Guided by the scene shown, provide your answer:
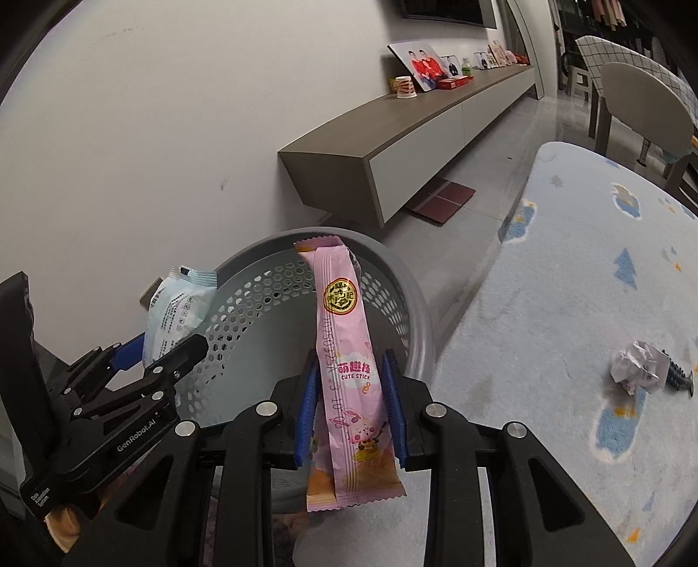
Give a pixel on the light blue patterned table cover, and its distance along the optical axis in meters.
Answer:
(567, 284), 0.176 meters

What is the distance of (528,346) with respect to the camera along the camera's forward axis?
16.1 cm

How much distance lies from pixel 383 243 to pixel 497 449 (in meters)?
0.852

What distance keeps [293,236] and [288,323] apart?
0.134 m

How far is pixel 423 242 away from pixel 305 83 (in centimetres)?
63.5

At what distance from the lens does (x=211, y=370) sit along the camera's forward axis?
0.931 feet

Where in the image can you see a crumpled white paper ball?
[635,367]

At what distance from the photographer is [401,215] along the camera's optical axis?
93.7 cm

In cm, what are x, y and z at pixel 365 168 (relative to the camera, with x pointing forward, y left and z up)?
(51.7, -3.3, 27.1)

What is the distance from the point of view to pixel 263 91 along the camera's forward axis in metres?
0.535

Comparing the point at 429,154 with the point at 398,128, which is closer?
the point at 398,128

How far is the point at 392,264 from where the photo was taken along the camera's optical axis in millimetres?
209

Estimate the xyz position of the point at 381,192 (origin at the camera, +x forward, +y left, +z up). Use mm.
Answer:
(589, -72, 243)

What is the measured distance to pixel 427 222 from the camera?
2.905ft

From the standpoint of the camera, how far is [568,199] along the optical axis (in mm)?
228

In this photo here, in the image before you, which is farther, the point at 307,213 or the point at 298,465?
the point at 307,213

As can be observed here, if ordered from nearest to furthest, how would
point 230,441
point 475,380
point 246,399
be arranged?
1. point 230,441
2. point 475,380
3. point 246,399

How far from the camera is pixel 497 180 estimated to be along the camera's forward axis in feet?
3.081

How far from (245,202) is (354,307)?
68.4 centimetres
